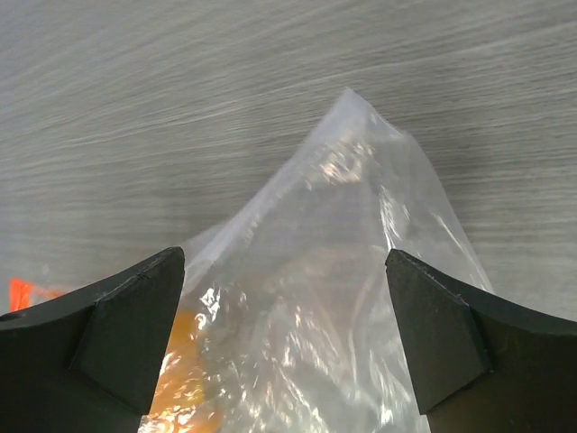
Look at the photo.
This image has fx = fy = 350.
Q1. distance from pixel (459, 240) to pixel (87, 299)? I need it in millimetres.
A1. That's roughly 188 mm.

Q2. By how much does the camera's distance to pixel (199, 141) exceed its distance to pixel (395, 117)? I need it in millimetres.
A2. It's 85 mm farther away.

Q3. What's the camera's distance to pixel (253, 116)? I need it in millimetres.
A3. It's 267 mm away.

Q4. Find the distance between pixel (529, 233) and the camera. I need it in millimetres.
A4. Its depth is about 185 mm.

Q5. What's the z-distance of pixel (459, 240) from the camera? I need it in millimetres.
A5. Roughly 203 mm.

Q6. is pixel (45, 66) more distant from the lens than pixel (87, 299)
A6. yes

